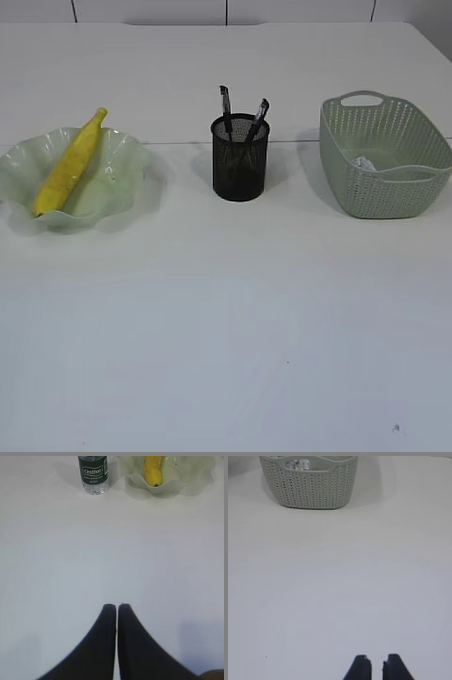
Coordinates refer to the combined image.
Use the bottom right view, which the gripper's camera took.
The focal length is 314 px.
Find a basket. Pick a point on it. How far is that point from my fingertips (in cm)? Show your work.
Where the fingertips would meet: at (375, 664), depth ~ 12.1 cm
Basket: at (310, 485), depth ~ 48.6 cm
Forward = object depth - fingertip depth = 48.6 - 12.1 = 36.5 cm
Right of the fingertips ~ -10.4 cm
Down from the fingertips ~ -19.9 cm
Straight-line distance = sqrt(forward**2 + right**2 + down**2) = sqrt(36.5**2 + (-10.4)**2 + (-19.9)**2) = 42.9 cm
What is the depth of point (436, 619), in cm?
41.3
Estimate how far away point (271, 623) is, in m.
0.386
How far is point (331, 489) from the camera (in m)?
0.499
